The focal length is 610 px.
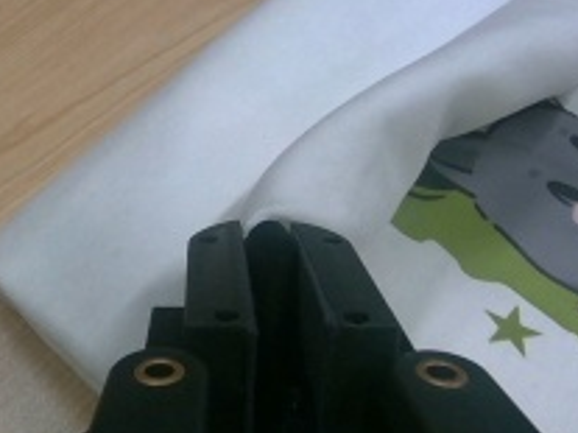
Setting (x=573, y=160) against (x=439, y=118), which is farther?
(x=573, y=160)

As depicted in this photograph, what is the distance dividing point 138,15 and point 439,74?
0.122 meters

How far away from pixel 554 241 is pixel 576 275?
0.011m

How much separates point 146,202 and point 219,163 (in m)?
0.024

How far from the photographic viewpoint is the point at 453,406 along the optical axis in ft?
0.214

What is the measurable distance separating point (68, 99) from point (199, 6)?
0.226ft

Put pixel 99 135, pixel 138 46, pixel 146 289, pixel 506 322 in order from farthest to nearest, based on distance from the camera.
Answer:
1. pixel 138 46
2. pixel 99 135
3. pixel 506 322
4. pixel 146 289

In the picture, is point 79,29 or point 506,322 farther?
point 79,29

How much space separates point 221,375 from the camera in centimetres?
7.3

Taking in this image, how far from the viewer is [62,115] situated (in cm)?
19.0

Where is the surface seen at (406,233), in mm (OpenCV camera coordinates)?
(32, 5, 176)

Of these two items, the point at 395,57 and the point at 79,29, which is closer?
the point at 395,57

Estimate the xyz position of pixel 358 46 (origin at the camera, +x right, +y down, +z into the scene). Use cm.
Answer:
(2.1, -5.3, 19.5)

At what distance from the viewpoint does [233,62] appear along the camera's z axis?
0.605 ft

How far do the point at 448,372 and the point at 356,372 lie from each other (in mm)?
10

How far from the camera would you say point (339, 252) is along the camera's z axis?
3.75 inches

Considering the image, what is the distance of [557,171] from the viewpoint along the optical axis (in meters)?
0.199

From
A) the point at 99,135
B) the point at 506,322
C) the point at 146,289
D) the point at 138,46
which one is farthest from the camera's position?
the point at 138,46

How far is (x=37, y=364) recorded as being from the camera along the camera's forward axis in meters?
0.137

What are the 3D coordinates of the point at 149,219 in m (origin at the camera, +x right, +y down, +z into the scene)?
(-0.036, 0.001, 0.153)

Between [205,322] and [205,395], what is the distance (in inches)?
0.45

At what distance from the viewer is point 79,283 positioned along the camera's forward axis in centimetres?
13.6

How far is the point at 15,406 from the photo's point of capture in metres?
0.134
